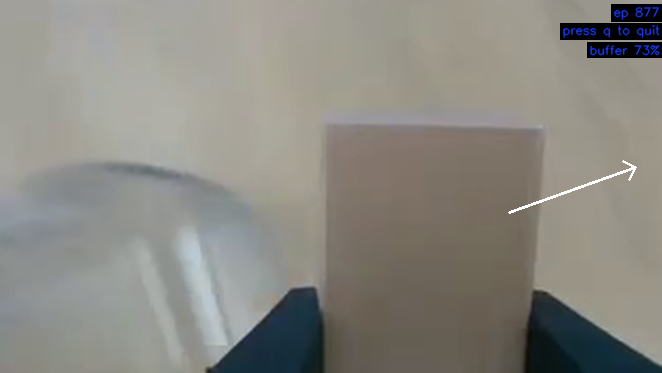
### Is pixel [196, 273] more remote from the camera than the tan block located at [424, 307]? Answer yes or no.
Yes.

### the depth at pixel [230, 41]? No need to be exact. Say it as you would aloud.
Eleven inches.

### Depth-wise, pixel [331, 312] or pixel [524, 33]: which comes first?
Pixel [331, 312].

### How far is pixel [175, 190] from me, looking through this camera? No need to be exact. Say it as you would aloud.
Eleven inches.

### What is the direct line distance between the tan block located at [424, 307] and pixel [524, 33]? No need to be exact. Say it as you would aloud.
Eight inches.

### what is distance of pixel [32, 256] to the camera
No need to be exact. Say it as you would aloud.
Eleven inches.

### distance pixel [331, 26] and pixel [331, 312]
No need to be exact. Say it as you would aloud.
Eight inches.

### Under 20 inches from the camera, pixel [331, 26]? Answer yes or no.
Yes.

